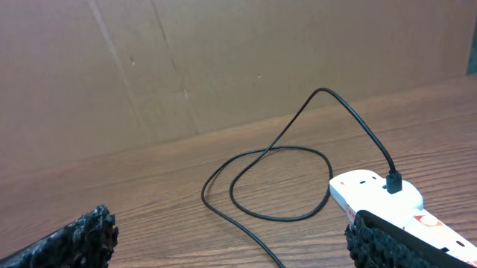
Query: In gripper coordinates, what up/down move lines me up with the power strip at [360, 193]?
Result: down by 9.7 cm
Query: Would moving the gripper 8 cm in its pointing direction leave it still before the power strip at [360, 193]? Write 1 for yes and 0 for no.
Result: 1
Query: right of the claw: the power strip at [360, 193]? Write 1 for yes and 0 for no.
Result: 1
